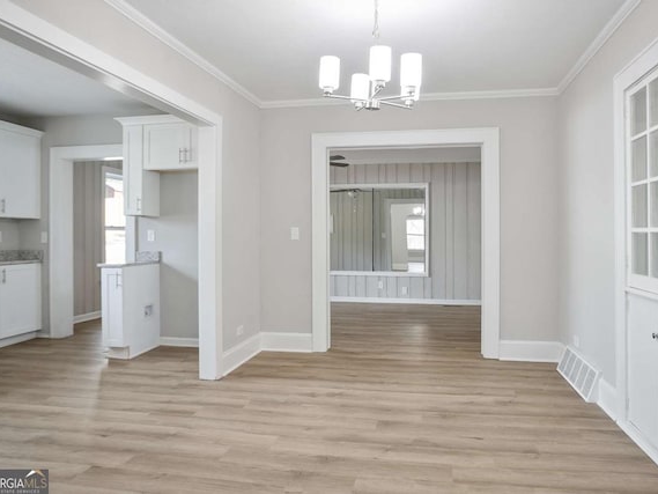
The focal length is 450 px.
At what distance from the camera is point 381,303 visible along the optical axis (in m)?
8.04

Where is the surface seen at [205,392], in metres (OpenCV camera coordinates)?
(-0.96, 1.13, 3.52)

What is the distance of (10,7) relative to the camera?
203cm

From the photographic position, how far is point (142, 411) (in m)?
3.16

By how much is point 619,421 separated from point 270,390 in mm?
2428

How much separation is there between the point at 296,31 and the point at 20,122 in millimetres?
4306

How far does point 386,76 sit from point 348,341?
3.42m

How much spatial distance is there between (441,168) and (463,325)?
3056mm

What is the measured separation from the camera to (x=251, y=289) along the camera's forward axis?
181 inches

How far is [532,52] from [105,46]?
296 cm

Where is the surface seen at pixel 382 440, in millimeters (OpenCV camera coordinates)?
(317, 1146, 2643)

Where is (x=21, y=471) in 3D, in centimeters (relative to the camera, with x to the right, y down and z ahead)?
(-160, 117, 239)

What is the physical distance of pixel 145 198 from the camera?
4.82m

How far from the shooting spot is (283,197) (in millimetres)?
4754

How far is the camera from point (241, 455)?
251 centimetres

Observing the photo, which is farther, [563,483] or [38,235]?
[38,235]

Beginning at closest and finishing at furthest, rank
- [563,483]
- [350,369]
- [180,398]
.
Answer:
[563,483] < [180,398] < [350,369]

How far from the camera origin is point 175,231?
5.05 metres

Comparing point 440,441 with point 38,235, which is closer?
point 440,441

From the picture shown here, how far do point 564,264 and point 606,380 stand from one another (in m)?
1.25

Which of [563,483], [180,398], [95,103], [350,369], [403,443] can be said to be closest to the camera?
[563,483]

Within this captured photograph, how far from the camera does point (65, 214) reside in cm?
553

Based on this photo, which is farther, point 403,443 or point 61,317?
point 61,317
